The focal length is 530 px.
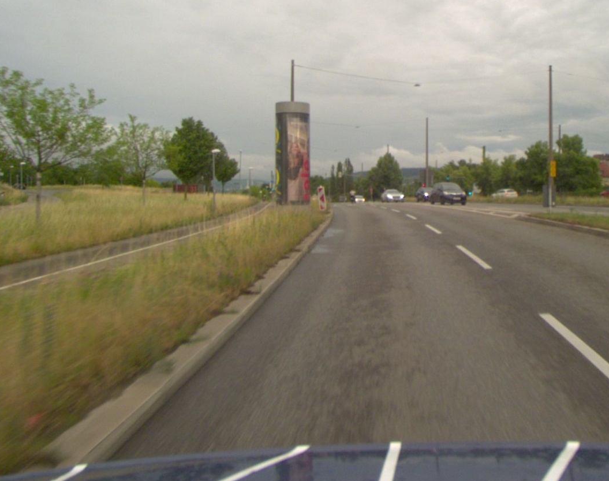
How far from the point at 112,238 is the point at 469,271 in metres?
13.5

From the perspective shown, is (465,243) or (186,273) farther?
(465,243)

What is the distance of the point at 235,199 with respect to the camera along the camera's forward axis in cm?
4510

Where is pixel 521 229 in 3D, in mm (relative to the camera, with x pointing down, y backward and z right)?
(-275, -14612, 6425)

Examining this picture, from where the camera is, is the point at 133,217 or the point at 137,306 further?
the point at 133,217

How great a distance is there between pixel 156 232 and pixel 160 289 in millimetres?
15118

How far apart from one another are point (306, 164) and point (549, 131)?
29.4 meters

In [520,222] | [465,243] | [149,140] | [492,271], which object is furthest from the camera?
[149,140]

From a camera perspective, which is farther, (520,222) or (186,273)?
(520,222)

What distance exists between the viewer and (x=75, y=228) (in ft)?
58.0

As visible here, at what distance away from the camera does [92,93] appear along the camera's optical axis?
67.2ft

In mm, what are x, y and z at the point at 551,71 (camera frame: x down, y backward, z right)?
(-14419, -41045, 21359)

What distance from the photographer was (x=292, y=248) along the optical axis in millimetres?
11234

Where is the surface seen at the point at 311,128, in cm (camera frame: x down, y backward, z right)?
(-478, -2233, 45)

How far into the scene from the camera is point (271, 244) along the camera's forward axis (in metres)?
11.5

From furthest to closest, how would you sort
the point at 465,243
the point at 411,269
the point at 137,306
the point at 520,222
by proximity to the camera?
the point at 520,222 → the point at 465,243 → the point at 411,269 → the point at 137,306

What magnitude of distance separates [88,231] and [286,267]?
9.99 metres

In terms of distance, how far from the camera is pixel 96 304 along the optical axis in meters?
6.36

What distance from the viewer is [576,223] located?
1370 centimetres

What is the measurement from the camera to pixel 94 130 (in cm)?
1957

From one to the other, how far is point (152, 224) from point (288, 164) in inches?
228

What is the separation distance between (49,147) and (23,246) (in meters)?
6.55

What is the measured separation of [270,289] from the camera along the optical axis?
313 inches
